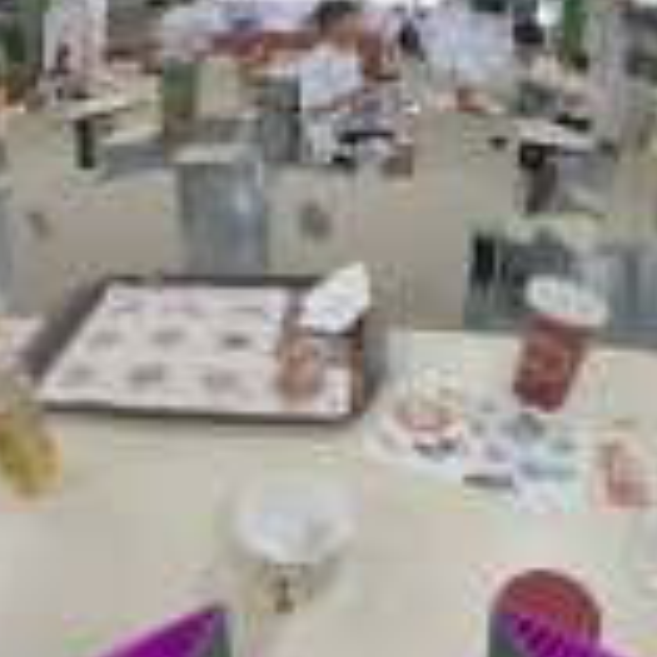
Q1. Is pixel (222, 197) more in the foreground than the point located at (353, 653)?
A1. No

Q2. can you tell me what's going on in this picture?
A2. it's a pale table in a busy eating area with a tray, some cups and printed paper on it, and people sitting in the background.

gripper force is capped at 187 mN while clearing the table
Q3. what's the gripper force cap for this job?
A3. the gripper force is capped at 187 mN.

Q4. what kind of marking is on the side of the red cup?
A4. it has a white circular outline on it.

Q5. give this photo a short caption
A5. fast food tray and cups on a table

